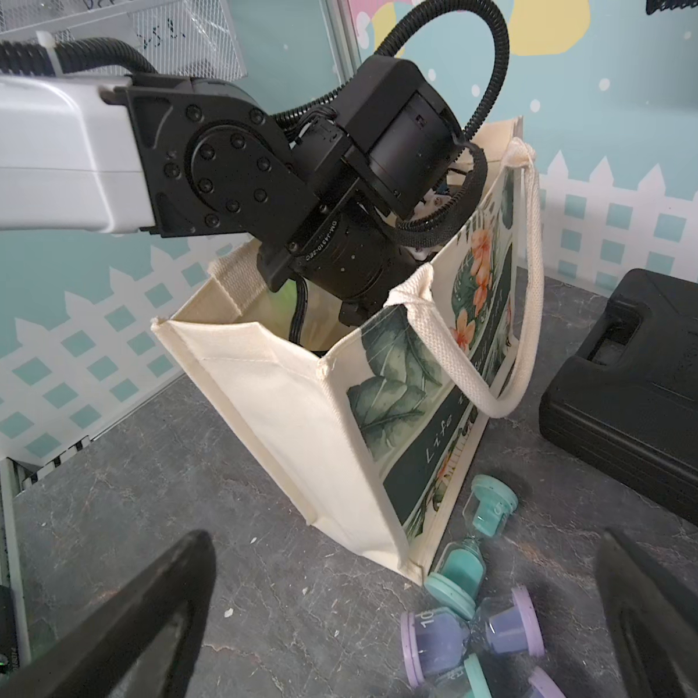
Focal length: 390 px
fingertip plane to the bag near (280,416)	14.4 cm.
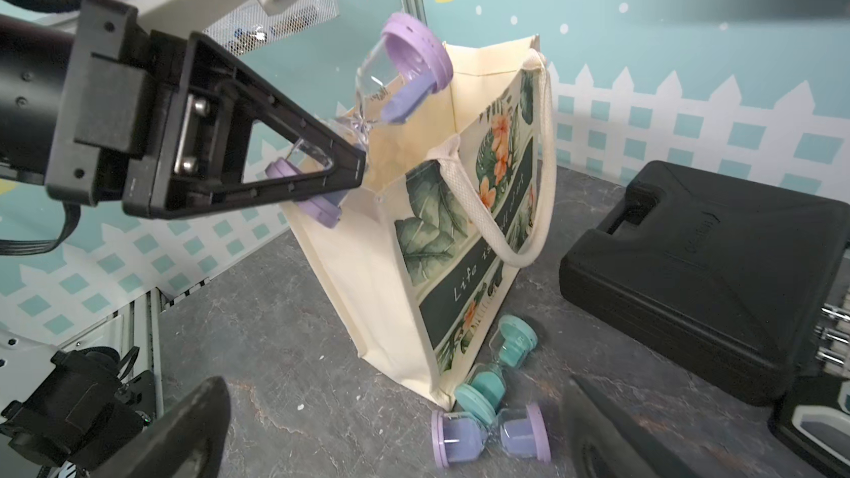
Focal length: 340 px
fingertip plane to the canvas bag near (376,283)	17.0 cm.
